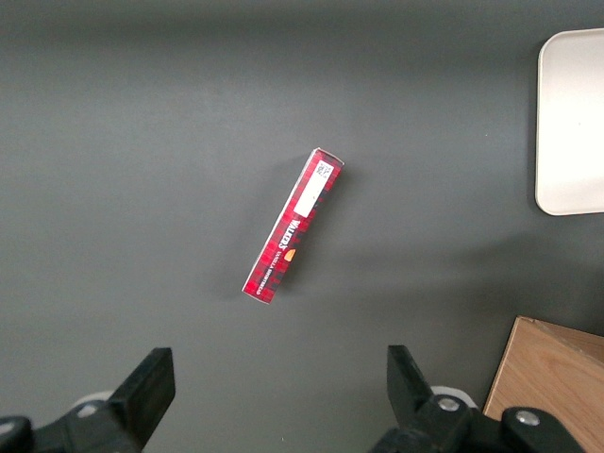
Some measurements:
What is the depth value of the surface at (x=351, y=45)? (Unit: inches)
Around 20.2 in.
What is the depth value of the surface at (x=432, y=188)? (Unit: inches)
Around 21.4 in.
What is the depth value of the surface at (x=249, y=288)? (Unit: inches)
Around 19.6 in.
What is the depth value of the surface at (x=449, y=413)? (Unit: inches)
Around 3.7 in.
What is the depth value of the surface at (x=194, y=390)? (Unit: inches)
Around 23.3 in.
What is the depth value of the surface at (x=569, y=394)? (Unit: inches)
Around 18.1 in.
